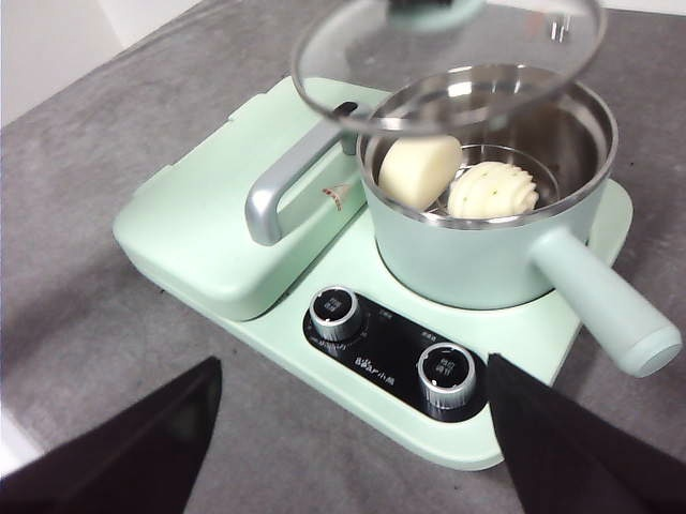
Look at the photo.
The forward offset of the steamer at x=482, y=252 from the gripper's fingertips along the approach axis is 0.16 m.
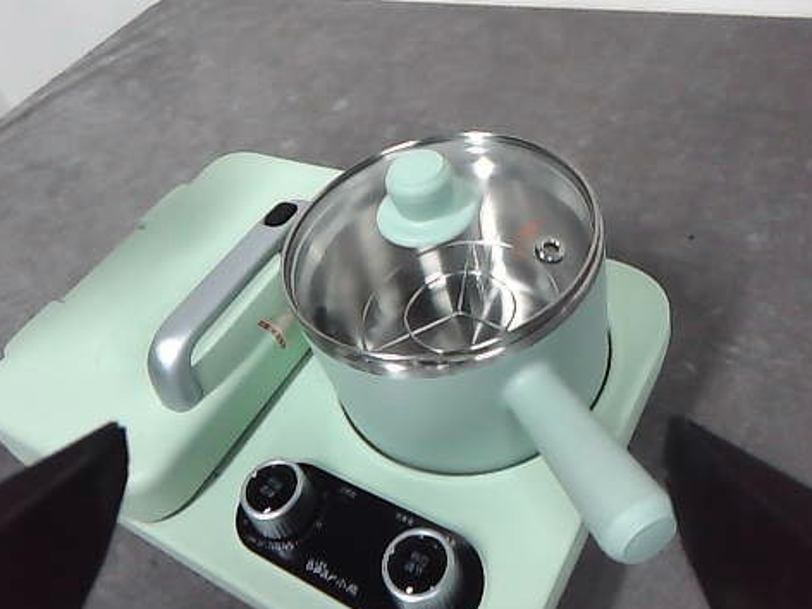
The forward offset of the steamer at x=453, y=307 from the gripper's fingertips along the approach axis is 0.25 m.
